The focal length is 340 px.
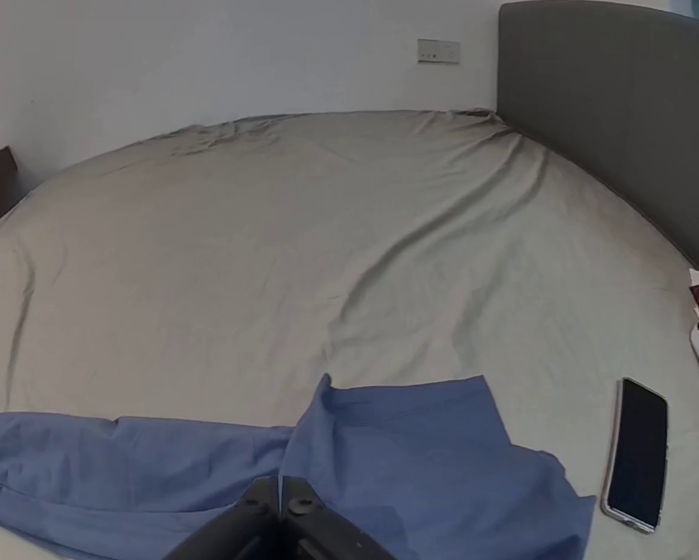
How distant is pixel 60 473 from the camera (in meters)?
0.180

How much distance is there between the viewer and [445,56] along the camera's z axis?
1181mm

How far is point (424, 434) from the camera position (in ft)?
0.843

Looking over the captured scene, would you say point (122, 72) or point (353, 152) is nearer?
point (353, 152)

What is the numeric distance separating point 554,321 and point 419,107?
47.22 inches

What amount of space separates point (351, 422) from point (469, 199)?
48.6 cm

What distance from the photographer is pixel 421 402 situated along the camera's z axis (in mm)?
286

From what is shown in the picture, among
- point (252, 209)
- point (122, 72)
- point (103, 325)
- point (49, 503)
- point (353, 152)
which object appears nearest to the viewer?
point (49, 503)

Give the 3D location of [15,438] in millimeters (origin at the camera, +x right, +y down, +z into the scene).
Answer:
(-320, 144, 194)

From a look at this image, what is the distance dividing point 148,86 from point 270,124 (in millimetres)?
563

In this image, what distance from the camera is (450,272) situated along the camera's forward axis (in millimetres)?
435

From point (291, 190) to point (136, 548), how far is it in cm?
61.0

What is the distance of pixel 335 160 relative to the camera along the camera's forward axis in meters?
0.781

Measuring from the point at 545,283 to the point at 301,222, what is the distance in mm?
372

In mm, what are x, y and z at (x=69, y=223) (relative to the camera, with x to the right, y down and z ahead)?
(-662, -165, 638)

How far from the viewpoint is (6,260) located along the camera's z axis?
1.764 feet

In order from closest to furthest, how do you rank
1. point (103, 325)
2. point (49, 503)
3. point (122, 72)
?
1. point (49, 503)
2. point (103, 325)
3. point (122, 72)

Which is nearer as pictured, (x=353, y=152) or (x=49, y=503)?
(x=49, y=503)

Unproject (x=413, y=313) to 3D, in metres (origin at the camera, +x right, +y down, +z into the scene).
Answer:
(0.071, 0.036, 0.375)

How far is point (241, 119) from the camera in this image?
1.257 metres

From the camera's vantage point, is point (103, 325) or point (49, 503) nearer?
point (49, 503)

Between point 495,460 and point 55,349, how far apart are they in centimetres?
50.1

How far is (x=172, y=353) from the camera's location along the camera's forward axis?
326 millimetres
